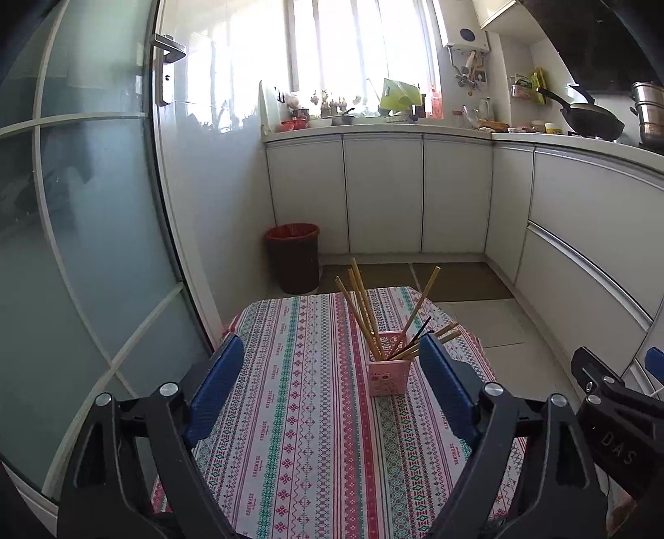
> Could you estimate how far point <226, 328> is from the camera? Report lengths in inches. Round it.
Roughly 25 inches from the viewpoint.
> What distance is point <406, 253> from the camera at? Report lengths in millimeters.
Looks like 1397 millimeters.
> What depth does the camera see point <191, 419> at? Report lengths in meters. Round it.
The depth is 0.06 meters.
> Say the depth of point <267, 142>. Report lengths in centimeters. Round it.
The depth is 116 centimeters.
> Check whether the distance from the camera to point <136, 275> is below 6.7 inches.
No.
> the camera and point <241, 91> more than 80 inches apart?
No.
